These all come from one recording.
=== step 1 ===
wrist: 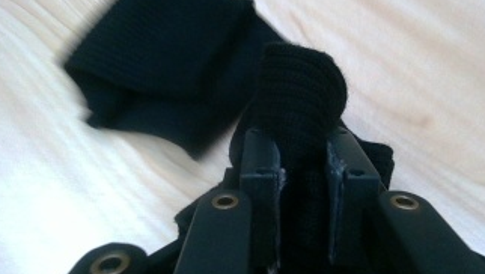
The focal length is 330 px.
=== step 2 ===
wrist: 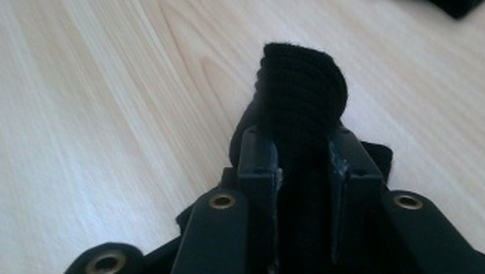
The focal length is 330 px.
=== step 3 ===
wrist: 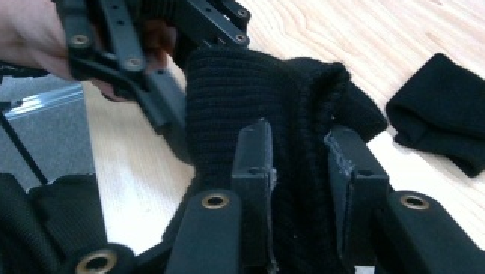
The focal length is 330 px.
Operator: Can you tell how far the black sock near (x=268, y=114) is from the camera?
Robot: About 10.8 cm.
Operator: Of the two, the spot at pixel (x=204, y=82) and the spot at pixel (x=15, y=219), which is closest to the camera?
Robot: The spot at pixel (x=204, y=82).
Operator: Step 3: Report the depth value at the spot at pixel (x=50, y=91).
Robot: About 123.2 cm.
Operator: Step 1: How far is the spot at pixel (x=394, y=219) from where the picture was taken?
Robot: About 6.3 cm.
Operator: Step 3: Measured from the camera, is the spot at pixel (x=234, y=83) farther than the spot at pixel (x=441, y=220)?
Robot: Yep.
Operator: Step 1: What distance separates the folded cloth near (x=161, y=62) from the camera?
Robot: About 15.4 cm.
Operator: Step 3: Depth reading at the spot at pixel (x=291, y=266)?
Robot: About 8.9 cm.
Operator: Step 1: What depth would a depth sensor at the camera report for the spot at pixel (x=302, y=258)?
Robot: About 8.1 cm.
